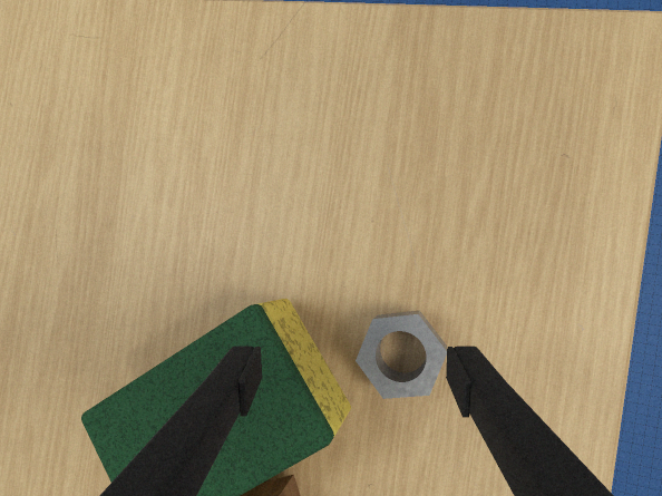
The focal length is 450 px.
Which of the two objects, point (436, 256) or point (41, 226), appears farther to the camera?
point (41, 226)

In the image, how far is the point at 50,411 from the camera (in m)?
0.237

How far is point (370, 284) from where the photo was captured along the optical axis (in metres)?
0.202

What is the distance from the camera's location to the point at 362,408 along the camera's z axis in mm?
201

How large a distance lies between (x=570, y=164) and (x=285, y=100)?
0.422 ft

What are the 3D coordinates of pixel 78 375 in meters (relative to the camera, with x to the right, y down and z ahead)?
(-0.129, 0.065, 0.234)

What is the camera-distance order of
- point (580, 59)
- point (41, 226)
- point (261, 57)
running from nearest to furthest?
point (580, 59)
point (261, 57)
point (41, 226)

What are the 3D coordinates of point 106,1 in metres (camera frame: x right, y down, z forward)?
(-0.118, -0.129, 0.240)

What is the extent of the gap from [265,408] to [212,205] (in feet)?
0.334

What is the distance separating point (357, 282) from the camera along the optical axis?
20.4cm

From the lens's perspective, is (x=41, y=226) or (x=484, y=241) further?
(x=41, y=226)

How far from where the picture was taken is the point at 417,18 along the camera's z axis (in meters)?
0.203

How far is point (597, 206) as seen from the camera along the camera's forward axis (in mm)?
183

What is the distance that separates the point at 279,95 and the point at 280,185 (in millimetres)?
43

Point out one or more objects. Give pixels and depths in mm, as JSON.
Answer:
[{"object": "sponge", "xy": [255, 441], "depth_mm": 168}, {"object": "nut", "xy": [387, 375], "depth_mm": 185}]

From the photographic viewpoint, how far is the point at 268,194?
215 mm

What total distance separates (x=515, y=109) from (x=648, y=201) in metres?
0.064

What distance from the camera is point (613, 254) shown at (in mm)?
181
